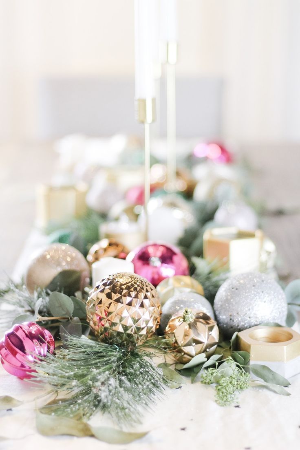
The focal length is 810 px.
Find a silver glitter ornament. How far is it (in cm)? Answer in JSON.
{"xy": [248, 303], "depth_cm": 92.8}
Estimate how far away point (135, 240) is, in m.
1.19
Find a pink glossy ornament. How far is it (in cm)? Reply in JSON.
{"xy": [158, 261], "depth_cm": 104.5}
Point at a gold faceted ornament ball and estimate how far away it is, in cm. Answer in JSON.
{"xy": [124, 310], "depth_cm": 87.8}
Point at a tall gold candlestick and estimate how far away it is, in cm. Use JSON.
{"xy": [147, 120], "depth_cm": 105.8}
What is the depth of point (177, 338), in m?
0.89
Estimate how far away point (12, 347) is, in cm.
86.7
